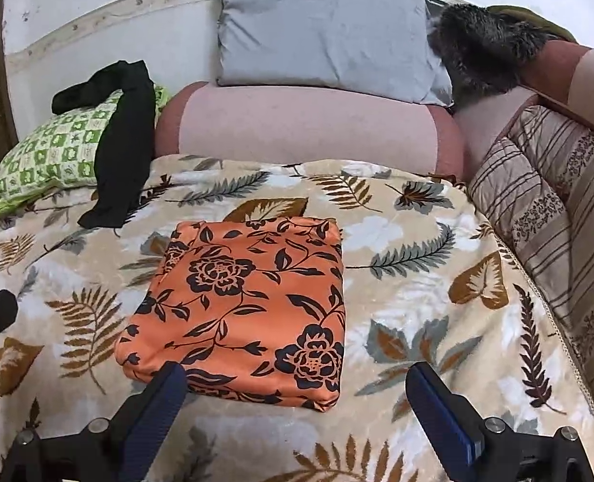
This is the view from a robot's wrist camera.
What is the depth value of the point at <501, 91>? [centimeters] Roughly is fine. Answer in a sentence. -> Seen from the camera, the point at <501, 91> lies at a depth of 59cm.
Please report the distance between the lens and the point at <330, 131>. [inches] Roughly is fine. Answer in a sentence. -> The point at <330, 131> sits 25in from the camera.
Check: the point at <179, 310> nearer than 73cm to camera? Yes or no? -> yes
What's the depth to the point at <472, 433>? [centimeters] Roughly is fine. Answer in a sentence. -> The camera sees the point at <472, 433> at a depth of 6cm.
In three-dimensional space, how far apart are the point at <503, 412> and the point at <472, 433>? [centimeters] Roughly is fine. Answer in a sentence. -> From the point at <503, 412> to the point at <472, 433> it is 28cm.
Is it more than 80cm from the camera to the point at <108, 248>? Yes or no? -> no
